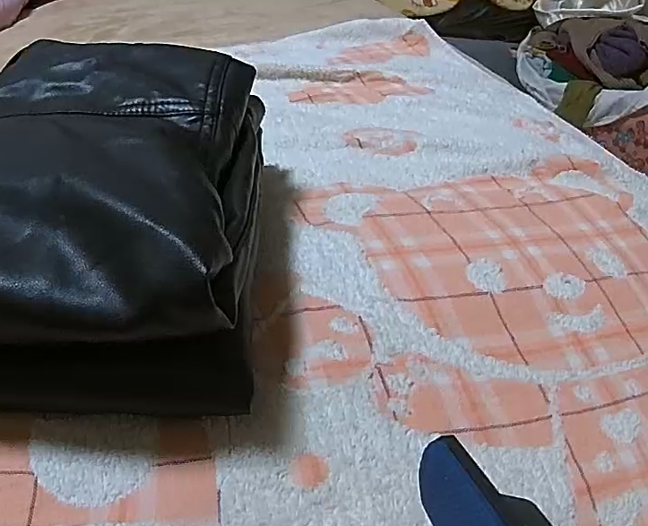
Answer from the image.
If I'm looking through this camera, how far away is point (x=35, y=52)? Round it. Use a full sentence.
The range from the camera to point (x=35, y=52) is 34 cm.

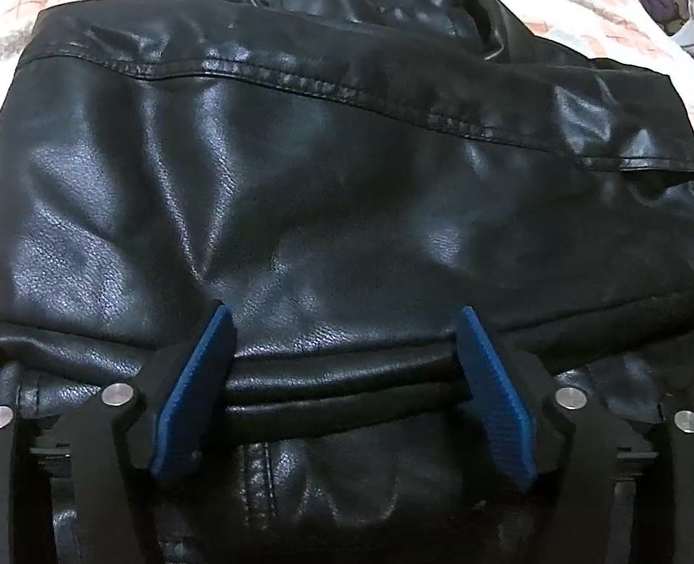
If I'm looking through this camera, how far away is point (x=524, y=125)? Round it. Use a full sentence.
The range from the camera to point (x=524, y=125) is 19 cm.

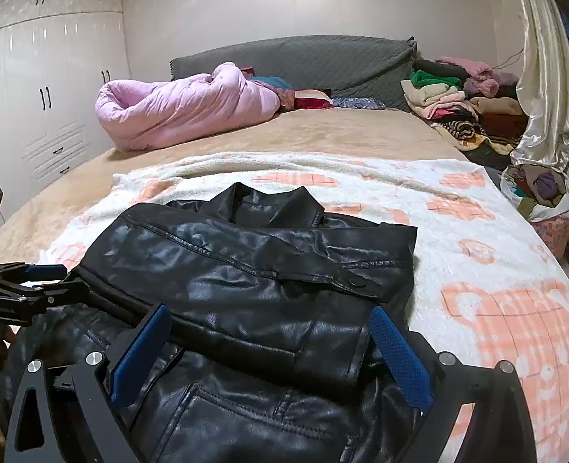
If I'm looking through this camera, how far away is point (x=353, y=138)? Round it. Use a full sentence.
The range from the camera to point (x=353, y=138) is 82 cm.

